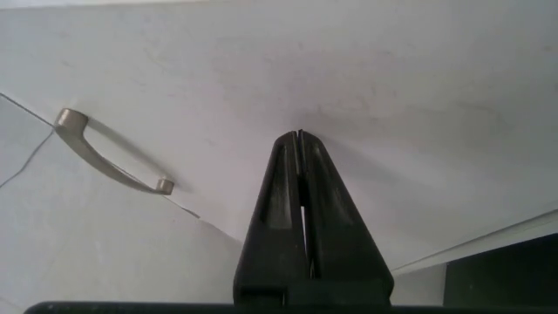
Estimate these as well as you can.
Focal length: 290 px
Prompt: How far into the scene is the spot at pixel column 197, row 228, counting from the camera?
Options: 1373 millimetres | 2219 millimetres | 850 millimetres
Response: 850 millimetres

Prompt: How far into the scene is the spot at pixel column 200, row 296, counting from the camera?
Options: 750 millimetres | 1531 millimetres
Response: 750 millimetres

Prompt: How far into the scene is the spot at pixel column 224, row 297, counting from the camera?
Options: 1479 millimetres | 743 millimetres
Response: 743 millimetres

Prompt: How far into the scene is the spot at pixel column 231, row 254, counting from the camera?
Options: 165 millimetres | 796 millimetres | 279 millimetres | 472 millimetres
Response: 796 millimetres

